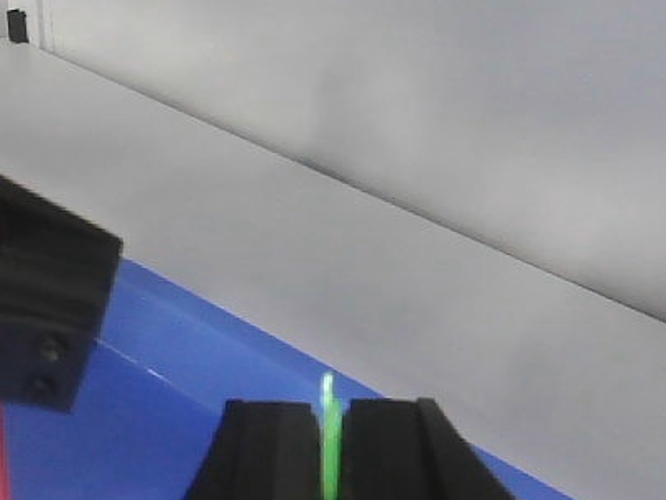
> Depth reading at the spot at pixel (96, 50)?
59.9 cm
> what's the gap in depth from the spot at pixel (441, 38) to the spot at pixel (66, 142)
7.7 cm
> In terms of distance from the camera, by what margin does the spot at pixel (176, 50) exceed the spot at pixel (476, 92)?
10.9 cm
